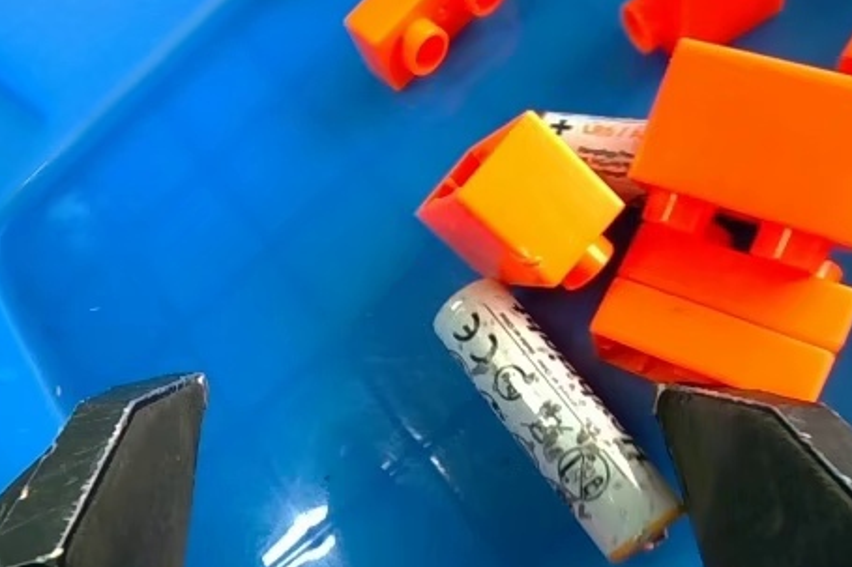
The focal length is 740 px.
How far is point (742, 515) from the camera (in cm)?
8.3
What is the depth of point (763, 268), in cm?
10.9
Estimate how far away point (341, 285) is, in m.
0.159
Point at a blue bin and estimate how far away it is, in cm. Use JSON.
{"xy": [96, 161], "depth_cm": 19.2}
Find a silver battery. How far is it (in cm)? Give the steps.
Position in the image: (620, 498)
Edge pixels: (460, 290), (652, 541)
Size in pixels = sqrt((652 - 460)**2 + (541 - 290)**2) = 316 px
True size ~ 5.2 cm
Distance from the camera = focal length * true size / size in pixels = 740 * 5.2 / 316 = 12.2 cm
